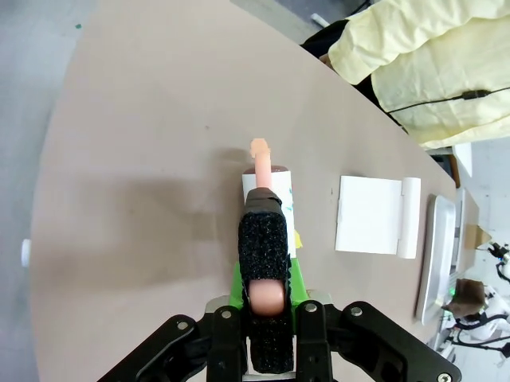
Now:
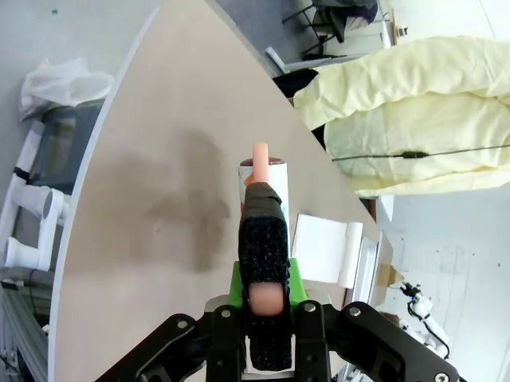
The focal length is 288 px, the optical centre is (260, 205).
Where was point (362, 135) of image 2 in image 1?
[414, 80]
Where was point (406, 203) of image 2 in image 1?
[487, 156]
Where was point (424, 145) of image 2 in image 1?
[483, 81]
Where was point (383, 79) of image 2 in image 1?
[419, 14]
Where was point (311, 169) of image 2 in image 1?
[354, 124]
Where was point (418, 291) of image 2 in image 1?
[506, 251]
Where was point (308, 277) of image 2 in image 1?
[359, 249]
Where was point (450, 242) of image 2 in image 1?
out of view
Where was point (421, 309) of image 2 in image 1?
[509, 272]
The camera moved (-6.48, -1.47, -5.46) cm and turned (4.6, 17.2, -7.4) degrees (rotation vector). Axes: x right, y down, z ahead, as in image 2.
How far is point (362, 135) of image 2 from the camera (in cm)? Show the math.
Match in image 1: (414, 80)
Lens distortion: too large to triangulate
Depth by eye: about 66.6 cm
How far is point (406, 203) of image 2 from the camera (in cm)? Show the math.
Match in image 1: (487, 156)
Lens distortion: too large to triangulate
Depth by eye: about 363.8 cm
